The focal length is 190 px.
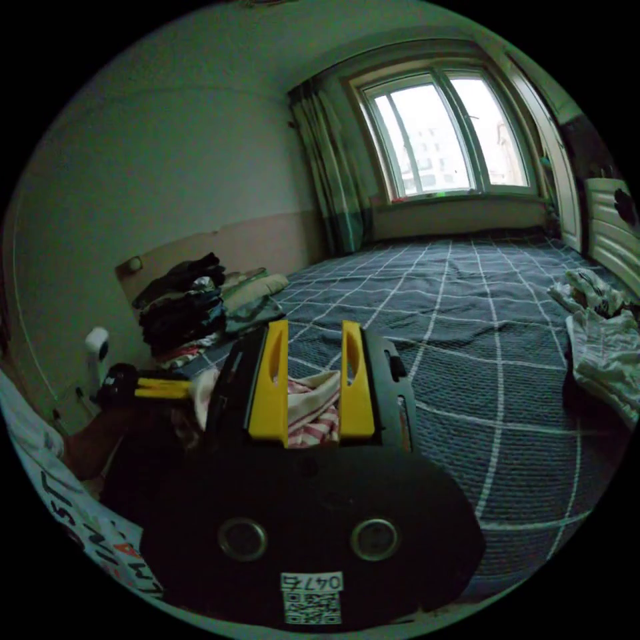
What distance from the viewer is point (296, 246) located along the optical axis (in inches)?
84.36

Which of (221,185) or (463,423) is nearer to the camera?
(463,423)

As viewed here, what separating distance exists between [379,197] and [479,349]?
7.573 ft

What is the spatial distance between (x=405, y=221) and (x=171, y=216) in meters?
2.478

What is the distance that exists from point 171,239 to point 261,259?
0.934 metres

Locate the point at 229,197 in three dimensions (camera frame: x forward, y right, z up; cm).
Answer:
(143.0, -86.6, 122.5)

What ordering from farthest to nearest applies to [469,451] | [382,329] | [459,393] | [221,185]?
[221,185] > [382,329] > [459,393] > [469,451]

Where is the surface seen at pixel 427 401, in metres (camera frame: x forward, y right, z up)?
(0.377, 0.253, -0.178)

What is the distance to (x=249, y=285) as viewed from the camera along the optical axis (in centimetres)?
135.1

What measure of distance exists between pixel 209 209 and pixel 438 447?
2.078 metres

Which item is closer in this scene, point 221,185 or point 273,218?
point 221,185

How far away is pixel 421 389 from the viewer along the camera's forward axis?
41.0 centimetres

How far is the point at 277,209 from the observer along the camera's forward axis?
1.840 meters

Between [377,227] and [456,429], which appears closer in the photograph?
[456,429]

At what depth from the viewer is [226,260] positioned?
1591 mm

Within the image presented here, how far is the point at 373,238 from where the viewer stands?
90.52 inches

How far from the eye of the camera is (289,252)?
6.897ft

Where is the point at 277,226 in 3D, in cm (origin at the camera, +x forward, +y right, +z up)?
(189.8, -47.1, 110.0)

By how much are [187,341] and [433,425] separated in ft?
3.655

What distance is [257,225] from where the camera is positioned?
173.2 centimetres

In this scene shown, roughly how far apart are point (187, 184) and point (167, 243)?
562 millimetres

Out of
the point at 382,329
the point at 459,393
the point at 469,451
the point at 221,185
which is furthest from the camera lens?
the point at 221,185

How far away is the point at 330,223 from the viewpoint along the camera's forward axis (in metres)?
2.171
